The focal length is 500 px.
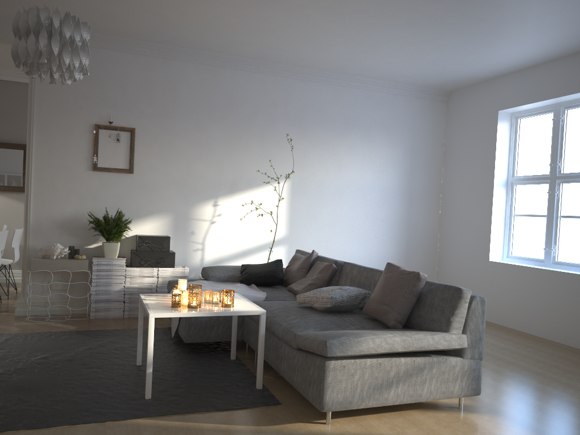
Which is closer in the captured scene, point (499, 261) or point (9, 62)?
point (499, 261)

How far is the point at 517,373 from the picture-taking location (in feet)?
12.5

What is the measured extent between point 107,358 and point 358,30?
3440 millimetres

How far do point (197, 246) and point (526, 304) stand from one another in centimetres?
354

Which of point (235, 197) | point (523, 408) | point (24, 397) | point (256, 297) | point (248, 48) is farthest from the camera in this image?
point (235, 197)

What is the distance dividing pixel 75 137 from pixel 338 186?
2.95 meters

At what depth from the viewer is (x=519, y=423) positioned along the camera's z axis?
2.85 metres

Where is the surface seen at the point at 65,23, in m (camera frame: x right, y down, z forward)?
(-1.07, -0.96, 2.40)

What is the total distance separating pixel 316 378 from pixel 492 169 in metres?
4.07

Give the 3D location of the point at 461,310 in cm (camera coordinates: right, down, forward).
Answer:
(100, 49, 293)

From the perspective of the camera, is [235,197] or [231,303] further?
[235,197]

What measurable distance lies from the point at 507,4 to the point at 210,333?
339cm

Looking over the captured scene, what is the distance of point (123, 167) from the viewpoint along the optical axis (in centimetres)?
516

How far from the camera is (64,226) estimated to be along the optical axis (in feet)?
16.3

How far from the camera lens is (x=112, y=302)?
493 centimetres

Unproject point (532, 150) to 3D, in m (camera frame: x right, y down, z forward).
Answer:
(2.68, -0.83, 5.57)

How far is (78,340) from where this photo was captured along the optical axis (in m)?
4.07

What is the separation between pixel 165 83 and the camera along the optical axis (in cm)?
527

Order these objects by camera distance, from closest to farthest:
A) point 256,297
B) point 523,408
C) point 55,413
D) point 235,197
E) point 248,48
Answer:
point 55,413 < point 523,408 < point 256,297 < point 248,48 < point 235,197

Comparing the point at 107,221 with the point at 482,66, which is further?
the point at 482,66

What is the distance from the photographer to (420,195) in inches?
256

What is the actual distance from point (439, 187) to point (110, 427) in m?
5.19

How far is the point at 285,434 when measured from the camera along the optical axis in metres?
2.56
